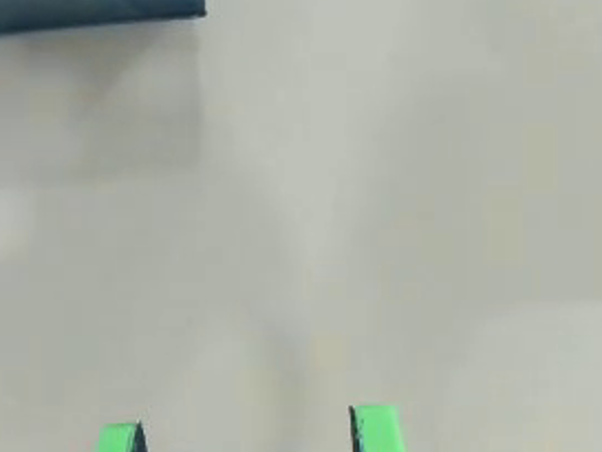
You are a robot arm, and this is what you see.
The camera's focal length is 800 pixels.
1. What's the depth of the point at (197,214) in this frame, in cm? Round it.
Around 38 centimeters.
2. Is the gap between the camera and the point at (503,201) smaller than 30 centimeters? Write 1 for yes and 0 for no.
0
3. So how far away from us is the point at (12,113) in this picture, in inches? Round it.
Roughly 14 inches.
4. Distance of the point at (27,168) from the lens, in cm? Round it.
Somewhere near 36 centimeters.
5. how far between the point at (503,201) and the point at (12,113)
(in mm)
Somewhere around 255 millimeters.
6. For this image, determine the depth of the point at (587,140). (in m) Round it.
0.43 meters or so.
